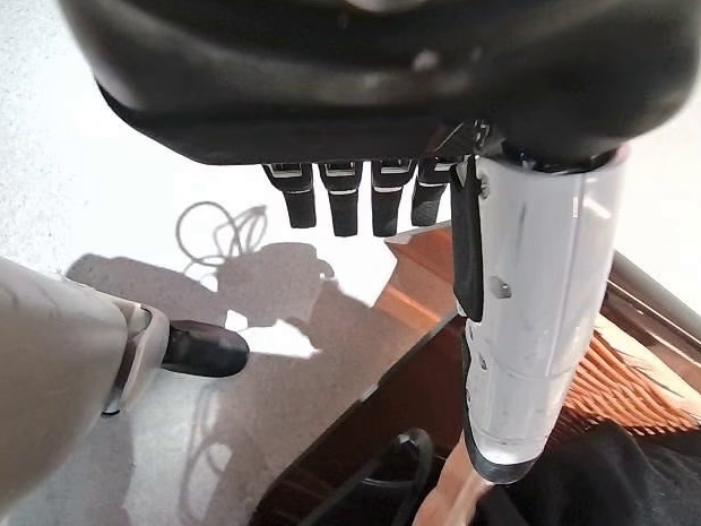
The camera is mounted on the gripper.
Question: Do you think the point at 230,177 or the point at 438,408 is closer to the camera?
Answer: the point at 438,408

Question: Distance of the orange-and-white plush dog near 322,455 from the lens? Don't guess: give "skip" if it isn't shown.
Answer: skip

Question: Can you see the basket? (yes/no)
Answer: Yes

